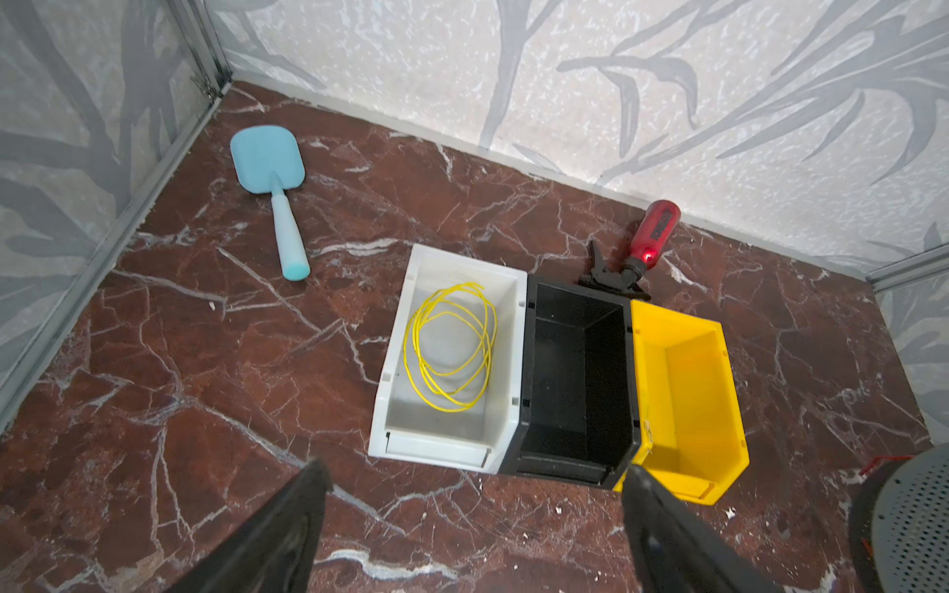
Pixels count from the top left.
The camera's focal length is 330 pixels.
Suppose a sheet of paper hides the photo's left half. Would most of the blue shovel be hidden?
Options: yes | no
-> yes
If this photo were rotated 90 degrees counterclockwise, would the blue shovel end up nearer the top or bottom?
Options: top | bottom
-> bottom
